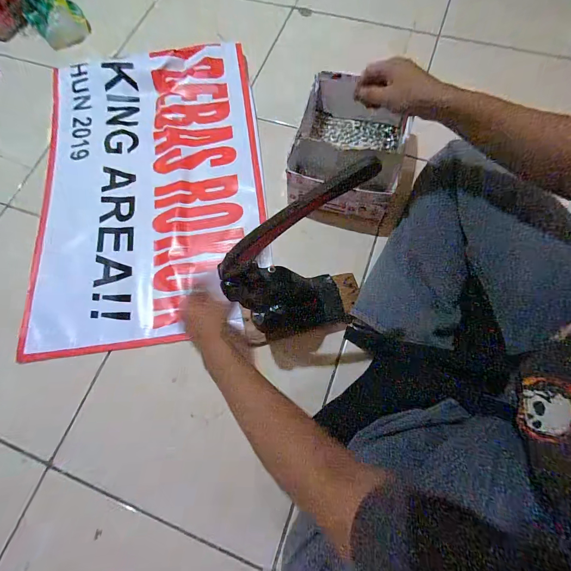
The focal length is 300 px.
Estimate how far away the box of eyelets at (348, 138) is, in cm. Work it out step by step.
Edges: (357, 75), (324, 211)
Actual size ≈ 28.5 cm
Size in the image = √((357 − 324)² + (211 − 75)²) = 140 px
Distance = focal length × actual size ÷ size in the image = 300 × 28.5 ÷ 140 = 61.1 cm
